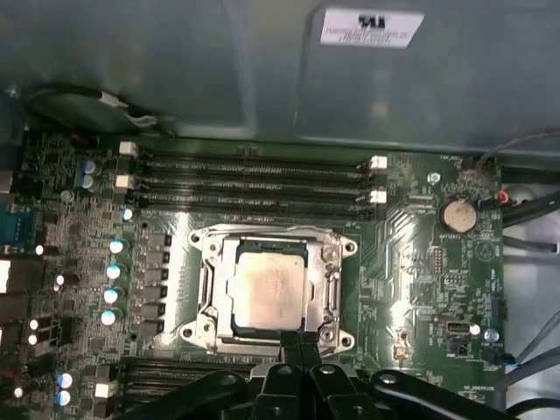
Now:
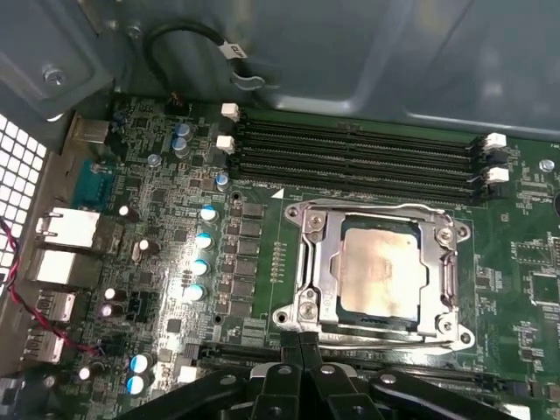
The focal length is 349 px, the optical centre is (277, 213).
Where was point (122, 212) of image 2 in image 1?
[38, 251]
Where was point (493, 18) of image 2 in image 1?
[331, 79]
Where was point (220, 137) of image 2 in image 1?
[118, 177]
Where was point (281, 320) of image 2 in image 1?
[186, 335]
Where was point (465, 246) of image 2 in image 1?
[352, 260]
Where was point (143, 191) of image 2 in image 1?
[60, 226]
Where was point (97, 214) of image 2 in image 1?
[9, 262]
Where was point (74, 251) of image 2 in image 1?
out of view
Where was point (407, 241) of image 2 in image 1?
[294, 262]
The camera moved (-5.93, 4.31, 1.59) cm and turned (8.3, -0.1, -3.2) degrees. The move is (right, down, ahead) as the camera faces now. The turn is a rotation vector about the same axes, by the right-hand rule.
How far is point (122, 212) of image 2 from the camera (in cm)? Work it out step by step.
Match in image 1: (38, 251)
Lens distortion: small
Without the rotation = (38, 251) rotated by (-8.3, 0.1, 3.2) degrees = (30, 289)
Parallax in x = 30 − 122 = -92 px
Pixels from centre = 30 − 277 = -247 px
Depth = (focal length × move right − pixels from centre × move ahead) / parallax = (349 × (-5.93) − (-247) × 1.59) / (-92) = (-2069.57 − (-392.73)) / (-92) = -1676.84 / (-92) = 18.2 cm
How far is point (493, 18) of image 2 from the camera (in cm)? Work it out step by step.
Match in image 1: (331, 79)
Lens distortion: small
Without the rotation = (331, 79) rotated by (-8.3, 0.1, 3.2) degrees = (335, 137)
Parallax in x = 335 − 493 = -158 px
Pixels from centre = 335 − 277 = 58 px
Depth = (focal length × move right − pixels from centre × move ahead) / parallax = (349 × (-5.93) − 58 × 1.59) / (-158) = (-2069.57 − 92.22) / (-158) = -2161.79 / (-158) = 13.7 cm
